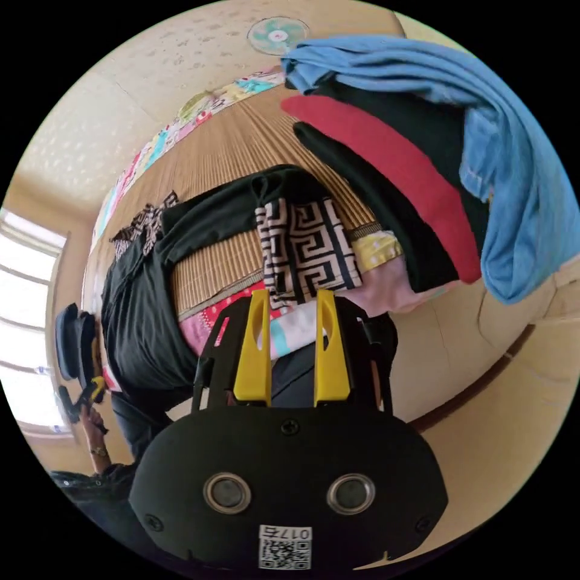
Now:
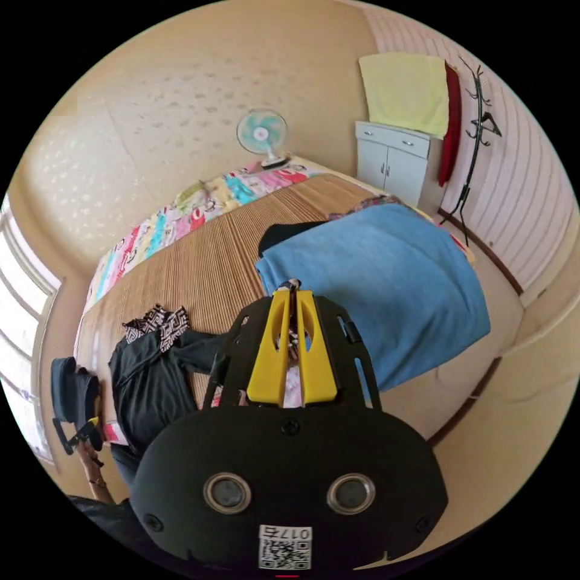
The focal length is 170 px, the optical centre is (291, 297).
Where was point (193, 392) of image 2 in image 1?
[175, 302]
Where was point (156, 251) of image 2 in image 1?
[154, 161]
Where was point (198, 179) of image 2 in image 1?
[204, 89]
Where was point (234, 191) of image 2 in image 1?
[247, 88]
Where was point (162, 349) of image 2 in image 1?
[145, 251]
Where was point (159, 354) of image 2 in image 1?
[142, 259]
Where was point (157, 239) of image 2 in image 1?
[157, 152]
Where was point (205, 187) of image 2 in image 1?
[213, 94]
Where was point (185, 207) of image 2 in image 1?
[189, 114]
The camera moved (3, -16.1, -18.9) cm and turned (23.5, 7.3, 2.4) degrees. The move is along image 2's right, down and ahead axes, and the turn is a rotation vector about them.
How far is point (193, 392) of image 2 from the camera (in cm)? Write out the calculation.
Same point in image 1: (175, 302)
Lens distortion: too large to triangulate
Estimated depth ≈ 44.2 cm
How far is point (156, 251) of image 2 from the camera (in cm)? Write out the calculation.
Same point in image 1: (154, 161)
Lens distortion: too large to triangulate
Estimated depth ≈ 96.1 cm
